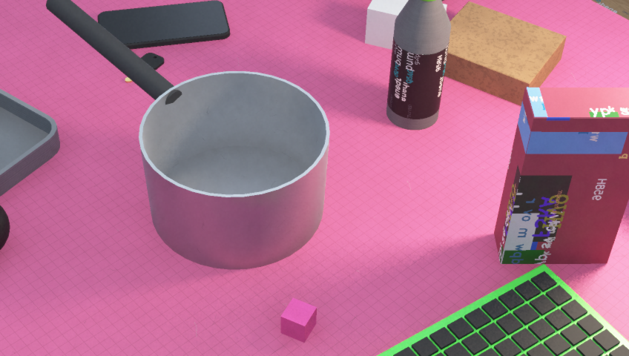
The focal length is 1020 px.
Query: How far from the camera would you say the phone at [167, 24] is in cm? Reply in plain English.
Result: That's 117.5 centimetres.
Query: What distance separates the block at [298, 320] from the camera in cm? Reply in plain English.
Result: Around 85.4 centimetres.
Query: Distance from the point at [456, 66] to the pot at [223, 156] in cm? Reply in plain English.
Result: Best guess: 28.0 centimetres.
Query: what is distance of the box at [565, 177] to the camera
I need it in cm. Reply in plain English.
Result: Roughly 85.9 centimetres from the viewpoint.
